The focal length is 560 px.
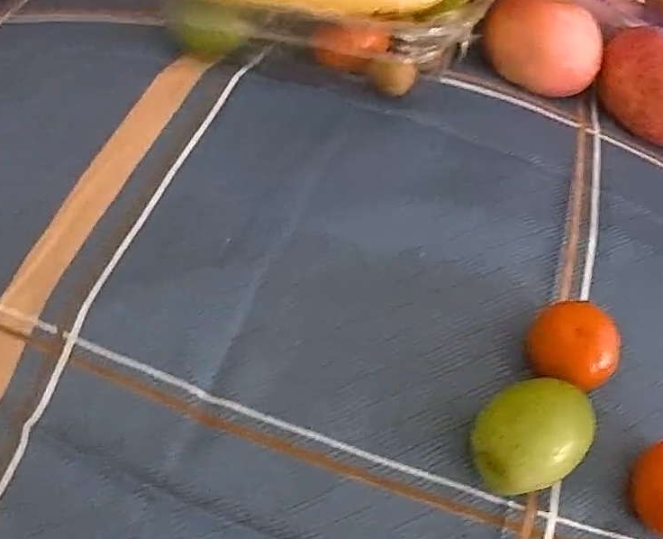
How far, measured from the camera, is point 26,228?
0.778 ft

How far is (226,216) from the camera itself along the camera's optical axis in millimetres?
243

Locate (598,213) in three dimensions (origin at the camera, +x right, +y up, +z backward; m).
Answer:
(0.134, 0.034, -0.260)

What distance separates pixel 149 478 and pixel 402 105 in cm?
22.2

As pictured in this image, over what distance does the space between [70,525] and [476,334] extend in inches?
6.82

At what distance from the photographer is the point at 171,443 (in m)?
0.186

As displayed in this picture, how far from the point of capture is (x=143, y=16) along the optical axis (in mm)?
341

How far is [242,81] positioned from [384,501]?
231 millimetres

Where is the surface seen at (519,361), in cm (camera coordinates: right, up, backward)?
(7.6, -3.5, -21.2)

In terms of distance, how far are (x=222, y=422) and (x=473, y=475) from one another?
9.4 cm

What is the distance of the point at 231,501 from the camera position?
0.578 ft

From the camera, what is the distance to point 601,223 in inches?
10.07

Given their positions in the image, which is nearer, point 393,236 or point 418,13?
point 393,236

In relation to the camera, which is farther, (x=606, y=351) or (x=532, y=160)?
(x=532, y=160)

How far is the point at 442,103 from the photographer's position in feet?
0.969

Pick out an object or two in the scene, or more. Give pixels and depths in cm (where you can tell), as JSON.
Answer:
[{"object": "green fruit", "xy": [532, 435], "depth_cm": 16.4}, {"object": "clear tray", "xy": [413, 25]}]

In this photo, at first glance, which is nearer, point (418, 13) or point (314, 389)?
point (314, 389)

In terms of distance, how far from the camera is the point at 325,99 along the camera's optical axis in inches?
11.41
